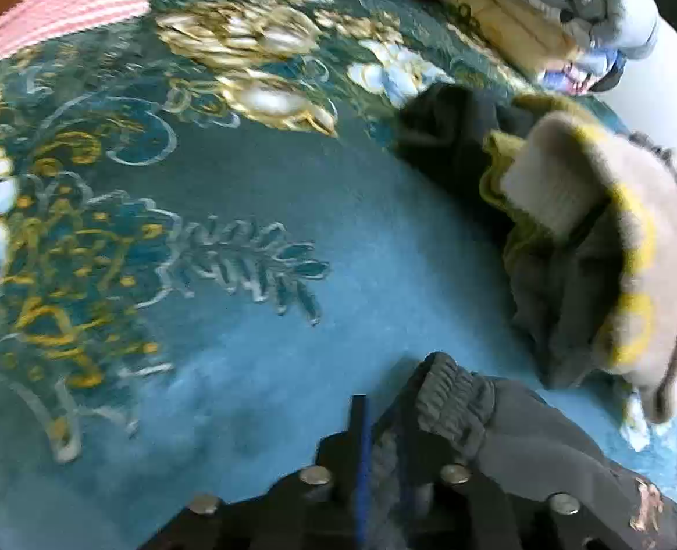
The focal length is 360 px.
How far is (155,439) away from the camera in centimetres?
14.5

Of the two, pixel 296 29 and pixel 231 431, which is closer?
pixel 231 431

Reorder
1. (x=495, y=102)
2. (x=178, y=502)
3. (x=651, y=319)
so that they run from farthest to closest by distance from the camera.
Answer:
(x=495, y=102) > (x=651, y=319) > (x=178, y=502)

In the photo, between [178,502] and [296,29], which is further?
[296,29]

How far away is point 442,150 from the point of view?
28.9 centimetres

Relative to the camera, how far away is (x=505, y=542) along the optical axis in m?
0.045

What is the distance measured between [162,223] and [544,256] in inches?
10.80

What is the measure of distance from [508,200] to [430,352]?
0.129 m

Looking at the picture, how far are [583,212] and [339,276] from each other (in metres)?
0.179

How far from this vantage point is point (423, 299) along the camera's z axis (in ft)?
0.803

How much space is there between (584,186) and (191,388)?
0.274 m

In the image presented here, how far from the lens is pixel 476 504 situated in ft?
0.187

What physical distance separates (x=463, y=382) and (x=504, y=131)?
0.219m

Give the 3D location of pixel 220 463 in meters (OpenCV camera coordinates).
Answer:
(-0.061, 0.090, 0.152)

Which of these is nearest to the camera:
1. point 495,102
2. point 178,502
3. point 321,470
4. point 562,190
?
point 321,470

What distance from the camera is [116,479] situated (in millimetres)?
127

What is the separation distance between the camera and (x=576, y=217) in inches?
8.38

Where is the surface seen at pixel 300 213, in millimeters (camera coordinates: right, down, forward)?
(-26, -43, 246)

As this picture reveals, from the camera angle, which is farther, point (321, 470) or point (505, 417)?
point (505, 417)

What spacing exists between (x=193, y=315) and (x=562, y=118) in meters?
0.254

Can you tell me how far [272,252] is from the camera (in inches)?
8.76

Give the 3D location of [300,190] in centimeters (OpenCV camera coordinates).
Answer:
(-2.8, -6.2, 25.7)

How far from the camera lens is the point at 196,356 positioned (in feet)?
0.572
